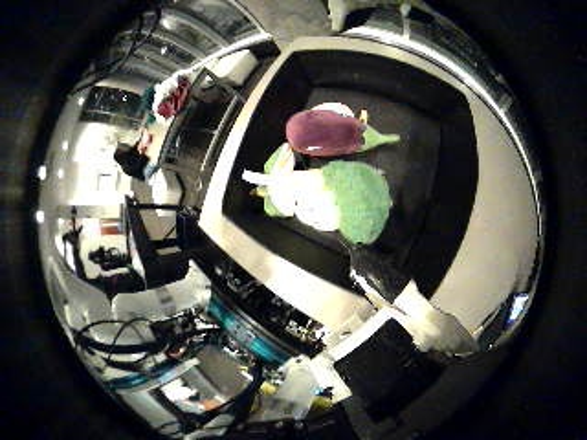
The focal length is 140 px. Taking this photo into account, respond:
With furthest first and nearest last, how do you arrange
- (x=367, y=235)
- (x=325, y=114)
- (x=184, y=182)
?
(x=184, y=182) → (x=367, y=235) → (x=325, y=114)

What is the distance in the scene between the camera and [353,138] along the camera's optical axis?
0.180m

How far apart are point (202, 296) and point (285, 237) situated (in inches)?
15.63

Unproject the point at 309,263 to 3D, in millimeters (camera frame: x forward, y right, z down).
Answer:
(203, 27, 70)

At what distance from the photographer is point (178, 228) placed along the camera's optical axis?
1.136m

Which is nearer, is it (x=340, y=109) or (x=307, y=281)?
(x=340, y=109)

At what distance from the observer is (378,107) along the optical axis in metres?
0.238

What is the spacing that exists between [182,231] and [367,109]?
5.104 feet

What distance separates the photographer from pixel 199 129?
1314mm

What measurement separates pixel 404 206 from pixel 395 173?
0.072 metres

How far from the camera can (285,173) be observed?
0.834 feet

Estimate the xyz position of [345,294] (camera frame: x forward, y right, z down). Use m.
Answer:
(0.293, 0.131, 0.186)

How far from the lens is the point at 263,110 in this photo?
224 millimetres

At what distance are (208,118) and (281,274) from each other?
2.240 metres

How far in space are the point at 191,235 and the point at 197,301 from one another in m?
0.986

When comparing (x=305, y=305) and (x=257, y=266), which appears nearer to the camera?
(x=305, y=305)

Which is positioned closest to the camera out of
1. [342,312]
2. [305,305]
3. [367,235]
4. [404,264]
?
[367,235]

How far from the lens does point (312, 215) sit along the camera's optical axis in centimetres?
25.3

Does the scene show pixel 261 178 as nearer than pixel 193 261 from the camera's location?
Yes

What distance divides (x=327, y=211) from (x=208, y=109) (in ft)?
7.996

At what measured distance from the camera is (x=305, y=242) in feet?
0.895

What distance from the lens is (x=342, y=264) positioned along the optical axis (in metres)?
0.229

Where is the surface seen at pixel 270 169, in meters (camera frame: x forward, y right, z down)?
(0.248, -0.039, -0.089)
